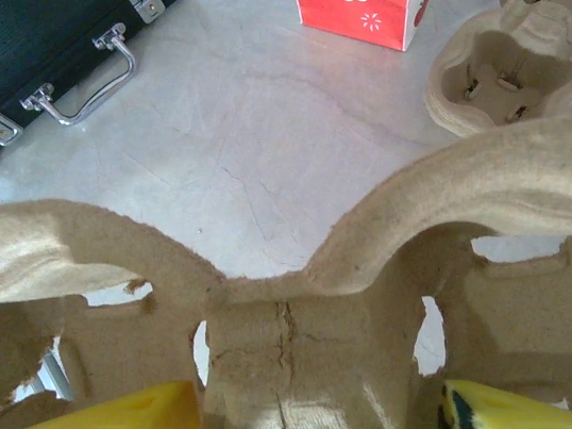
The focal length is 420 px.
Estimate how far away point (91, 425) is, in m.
0.071
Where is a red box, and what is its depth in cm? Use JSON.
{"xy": [364, 10], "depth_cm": 37.2}
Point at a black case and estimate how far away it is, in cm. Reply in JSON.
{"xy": [39, 36], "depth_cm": 38.7}
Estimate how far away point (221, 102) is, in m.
0.416
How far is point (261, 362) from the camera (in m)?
0.071
